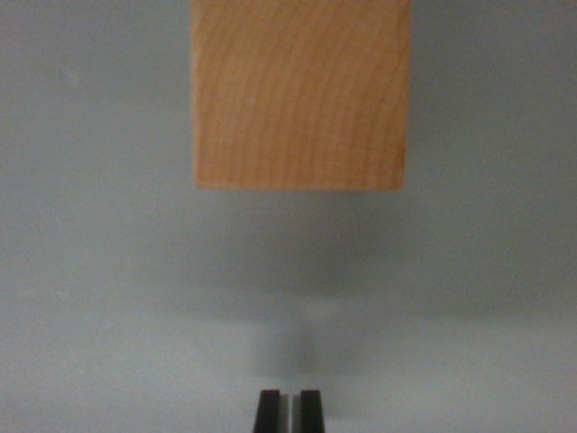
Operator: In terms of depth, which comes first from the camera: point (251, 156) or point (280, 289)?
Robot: Point (251, 156)
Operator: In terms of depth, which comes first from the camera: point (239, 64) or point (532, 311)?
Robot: Point (239, 64)
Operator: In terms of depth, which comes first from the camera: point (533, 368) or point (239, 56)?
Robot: Point (239, 56)
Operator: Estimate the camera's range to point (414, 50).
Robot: Roughly 15.4 cm
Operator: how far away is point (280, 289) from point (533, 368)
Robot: Roughly 7.9 cm
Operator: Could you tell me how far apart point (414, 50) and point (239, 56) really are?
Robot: Roughly 6.4 cm
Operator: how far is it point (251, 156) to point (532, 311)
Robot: Roughly 10.3 cm
